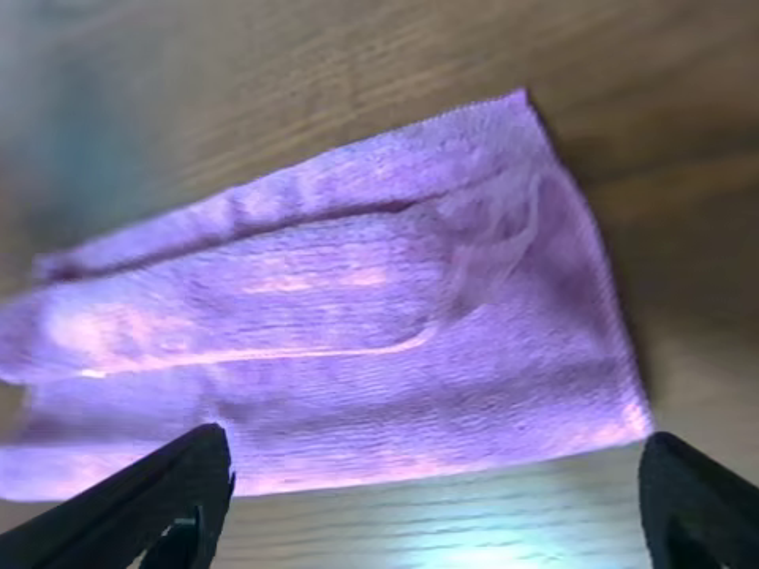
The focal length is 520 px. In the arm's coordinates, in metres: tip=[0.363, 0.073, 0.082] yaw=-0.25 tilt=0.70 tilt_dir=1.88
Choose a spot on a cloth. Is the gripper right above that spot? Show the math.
Cloth: at (361, 310)
Going straight down, the gripper lands at: (532, 424)
Offset right in the image ≈ -0.063 m
Offset up in the image ≈ 0.039 m
Image right, in the arm's axes = (cos(yaw), sin(yaw)) = (cos(-0.25), sin(-0.25)) = (0.969, -0.247)
Image up, in the arm's axes = (-sin(yaw), cos(yaw)) = (0.247, 0.969)
Move = offset right × image right + offset up × image up = -0.063 × (0.969, -0.247) + 0.039 × (0.247, 0.969) = (-0.051, 0.053) m
Target = tip + move = (0.363, 0.073) + (-0.051, 0.053) = (0.312, 0.126) m
Distance to move = √((-0.051)² + 0.053²) = 0.074 m
Lined up (within 0.02 m)? 0.074 ≥ 0.02, so no
